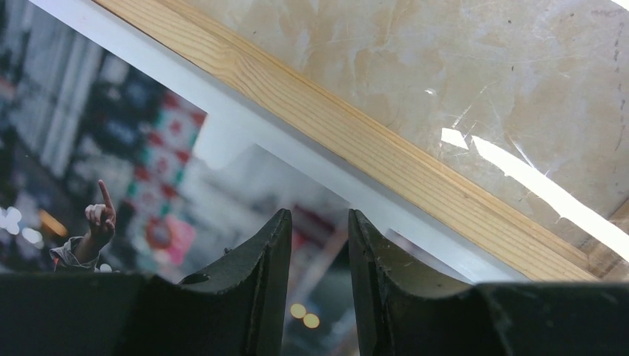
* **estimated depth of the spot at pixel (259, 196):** 6.3 inches
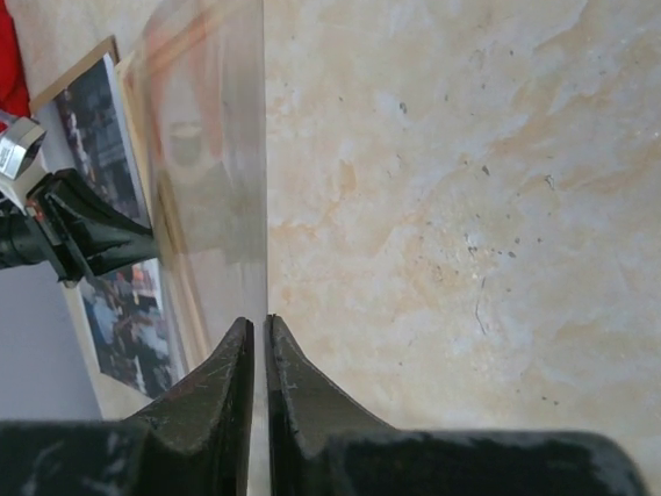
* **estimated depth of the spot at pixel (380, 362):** 13.0 inches
